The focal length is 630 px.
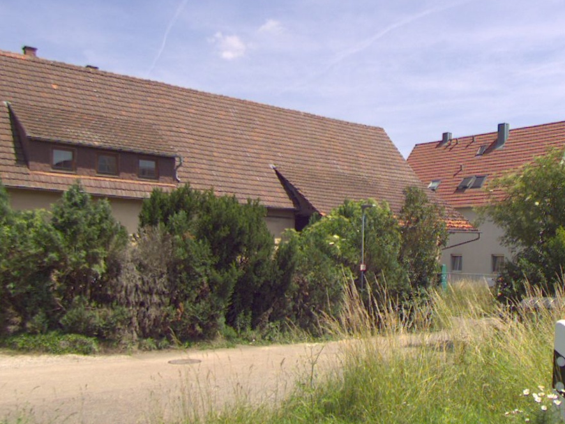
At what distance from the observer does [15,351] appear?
14.8 meters

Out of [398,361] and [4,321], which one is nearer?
[398,361]

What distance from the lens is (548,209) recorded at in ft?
58.8

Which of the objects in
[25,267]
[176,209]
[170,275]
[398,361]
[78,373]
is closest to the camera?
[398,361]

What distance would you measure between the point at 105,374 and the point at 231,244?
594cm

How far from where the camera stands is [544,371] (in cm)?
639

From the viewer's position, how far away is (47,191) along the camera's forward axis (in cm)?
2344

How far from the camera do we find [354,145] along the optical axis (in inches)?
1459

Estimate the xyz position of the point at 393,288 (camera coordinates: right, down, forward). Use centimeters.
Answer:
(370, 244, 2075)

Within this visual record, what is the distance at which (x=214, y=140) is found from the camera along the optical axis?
1192 inches

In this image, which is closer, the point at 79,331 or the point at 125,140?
the point at 79,331

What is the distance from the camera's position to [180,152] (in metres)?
28.3

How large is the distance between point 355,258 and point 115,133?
450 inches

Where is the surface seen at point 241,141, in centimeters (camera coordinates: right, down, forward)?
(-196, -325, 3146)

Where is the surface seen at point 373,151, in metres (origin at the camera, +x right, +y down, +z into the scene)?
(5.40, -3.44, 37.73)

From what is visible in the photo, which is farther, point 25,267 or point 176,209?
point 176,209

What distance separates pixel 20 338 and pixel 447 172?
129 ft

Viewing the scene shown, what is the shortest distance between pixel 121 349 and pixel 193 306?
2170 mm

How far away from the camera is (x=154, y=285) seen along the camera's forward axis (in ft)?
53.6

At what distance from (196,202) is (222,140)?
13.1m

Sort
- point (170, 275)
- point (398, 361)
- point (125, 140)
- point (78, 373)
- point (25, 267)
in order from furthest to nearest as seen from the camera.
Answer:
point (125, 140) > point (170, 275) > point (25, 267) > point (78, 373) > point (398, 361)

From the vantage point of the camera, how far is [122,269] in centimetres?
1599

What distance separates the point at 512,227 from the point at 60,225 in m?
11.8
